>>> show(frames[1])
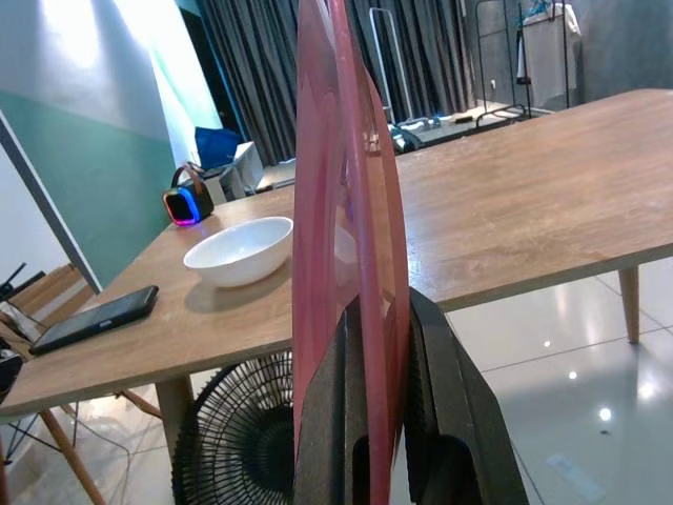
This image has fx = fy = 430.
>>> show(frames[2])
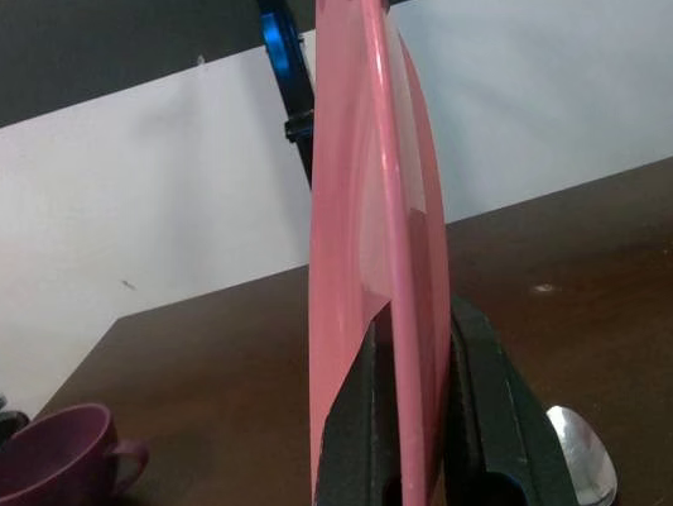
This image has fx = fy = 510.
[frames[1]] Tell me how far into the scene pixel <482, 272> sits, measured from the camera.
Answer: The depth is 39.7 centimeters.
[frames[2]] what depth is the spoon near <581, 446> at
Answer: Estimated at 28.2 centimeters.
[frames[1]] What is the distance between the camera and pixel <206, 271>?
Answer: Depth: 51.3 centimeters.
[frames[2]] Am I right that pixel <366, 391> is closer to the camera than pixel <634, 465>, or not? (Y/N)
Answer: Y
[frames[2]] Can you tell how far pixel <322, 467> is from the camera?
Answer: Maybe 6.9 centimeters.
